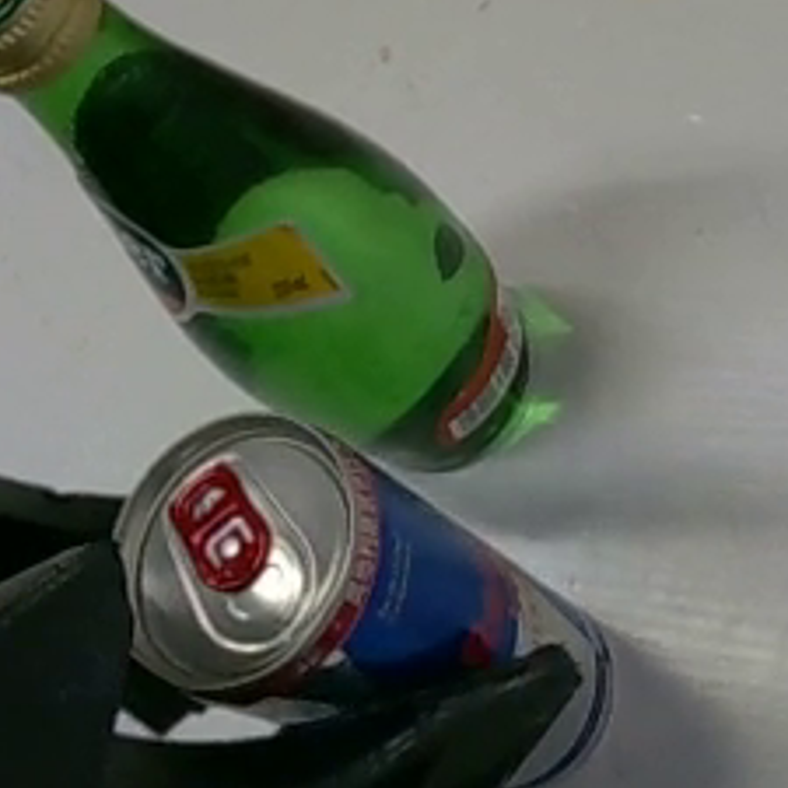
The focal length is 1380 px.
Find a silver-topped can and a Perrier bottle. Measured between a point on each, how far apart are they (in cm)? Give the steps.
Silver-topped can: pixel (295, 579), depth: about 23.4 cm
Perrier bottle: pixel (327, 281), depth: about 30.2 cm
Difference in the image plane: about 5.7 cm
Depth difference = 30.2 - 23.4 = 6.8 cm
Straight-line distance = sqrt(difference in the image plane^2 + depth difference^2) = sqrt(5.7^2 + 6.8^2) = 8.9 cm
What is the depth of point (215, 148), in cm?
27.5
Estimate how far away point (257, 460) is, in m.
0.246
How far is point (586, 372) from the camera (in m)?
0.382
